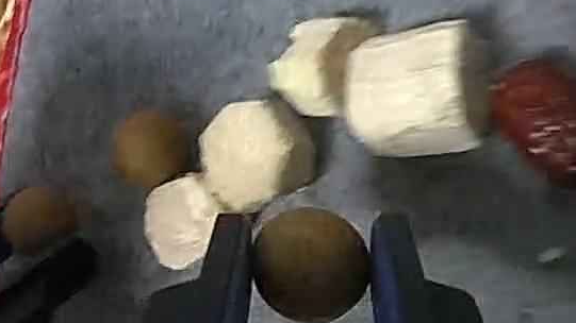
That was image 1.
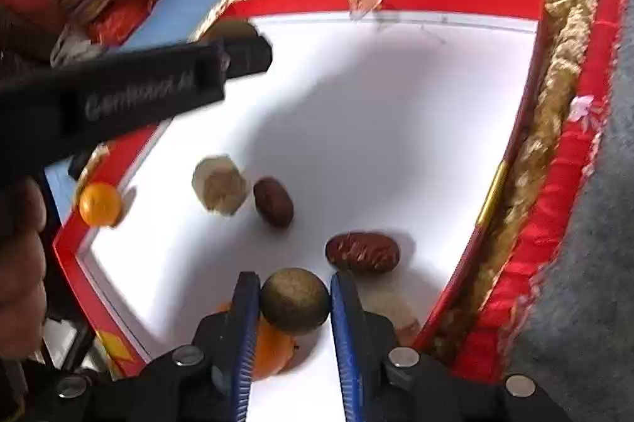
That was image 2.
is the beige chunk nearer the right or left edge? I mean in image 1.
Right.
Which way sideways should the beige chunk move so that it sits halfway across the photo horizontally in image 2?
Right.
